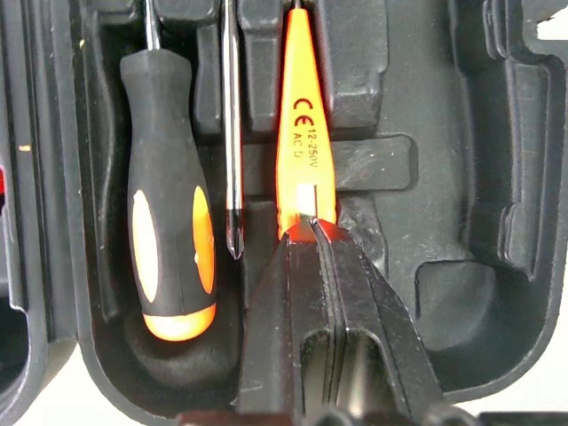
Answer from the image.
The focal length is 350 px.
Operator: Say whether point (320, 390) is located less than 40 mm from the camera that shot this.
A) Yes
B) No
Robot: B
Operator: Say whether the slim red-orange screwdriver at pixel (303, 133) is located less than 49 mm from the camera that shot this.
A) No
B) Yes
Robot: A
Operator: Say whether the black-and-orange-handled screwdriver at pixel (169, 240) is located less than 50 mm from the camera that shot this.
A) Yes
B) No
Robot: B
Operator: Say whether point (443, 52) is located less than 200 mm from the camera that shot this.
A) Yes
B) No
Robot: A
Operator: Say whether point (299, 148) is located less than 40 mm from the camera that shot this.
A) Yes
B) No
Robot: B
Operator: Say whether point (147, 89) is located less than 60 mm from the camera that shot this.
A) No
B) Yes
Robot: A
